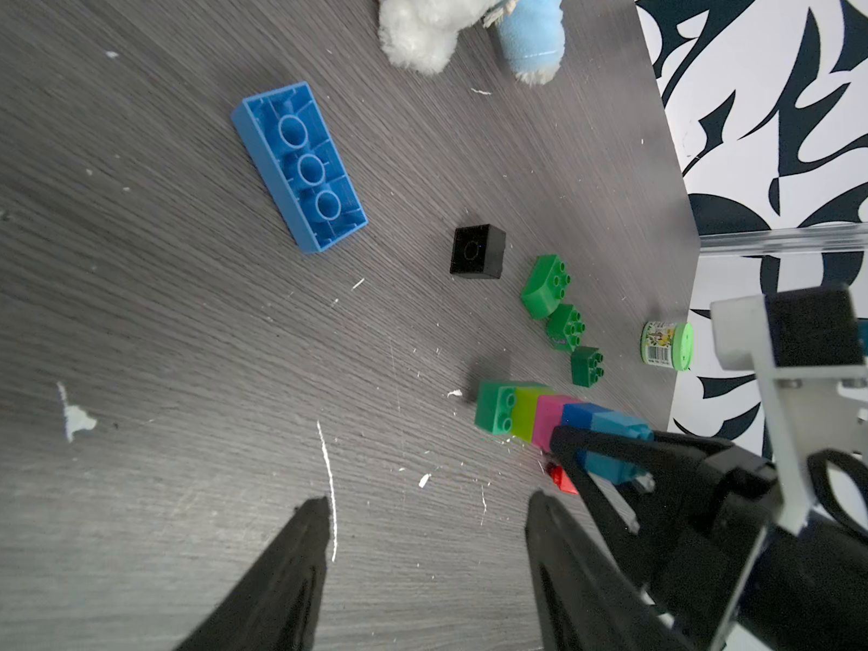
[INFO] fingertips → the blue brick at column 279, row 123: 15.3 cm
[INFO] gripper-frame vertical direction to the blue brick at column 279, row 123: up
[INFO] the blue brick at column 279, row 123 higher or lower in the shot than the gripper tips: higher
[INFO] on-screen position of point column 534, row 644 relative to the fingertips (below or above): below
